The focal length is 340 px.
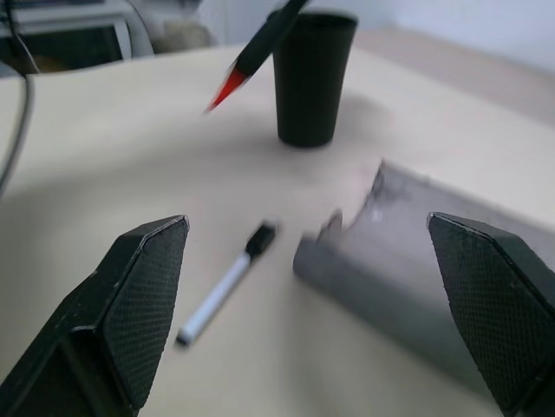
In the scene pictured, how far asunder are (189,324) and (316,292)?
0.254ft

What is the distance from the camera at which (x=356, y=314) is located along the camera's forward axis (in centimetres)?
19.6

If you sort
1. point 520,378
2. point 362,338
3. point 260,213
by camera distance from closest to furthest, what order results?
point 520,378 → point 362,338 → point 260,213

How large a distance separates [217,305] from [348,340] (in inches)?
3.04

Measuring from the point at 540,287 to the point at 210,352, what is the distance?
16.0 cm

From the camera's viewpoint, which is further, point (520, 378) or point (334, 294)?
point (334, 294)

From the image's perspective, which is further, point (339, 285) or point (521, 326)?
point (339, 285)

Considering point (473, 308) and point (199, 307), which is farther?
point (199, 307)

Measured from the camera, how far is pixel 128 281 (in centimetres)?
6.3

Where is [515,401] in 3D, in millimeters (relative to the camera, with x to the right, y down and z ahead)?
(46, 37, 64)

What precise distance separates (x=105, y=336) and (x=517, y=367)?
75 millimetres

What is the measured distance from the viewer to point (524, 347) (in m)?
0.062

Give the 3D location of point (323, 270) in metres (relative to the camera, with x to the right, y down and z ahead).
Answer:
(0.030, 0.037, 0.203)

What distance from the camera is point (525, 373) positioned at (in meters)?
0.062

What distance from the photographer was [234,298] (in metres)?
0.208

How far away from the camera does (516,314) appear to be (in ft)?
0.210

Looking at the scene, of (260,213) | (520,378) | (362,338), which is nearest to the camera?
(520,378)

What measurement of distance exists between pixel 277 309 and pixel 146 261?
14.2cm

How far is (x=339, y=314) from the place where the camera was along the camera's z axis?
0.649ft

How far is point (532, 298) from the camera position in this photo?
0.199 ft

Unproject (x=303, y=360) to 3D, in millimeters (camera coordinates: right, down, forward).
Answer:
(16, 79, 177)

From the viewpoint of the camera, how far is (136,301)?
0.066 meters

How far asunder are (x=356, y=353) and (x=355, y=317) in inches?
0.85
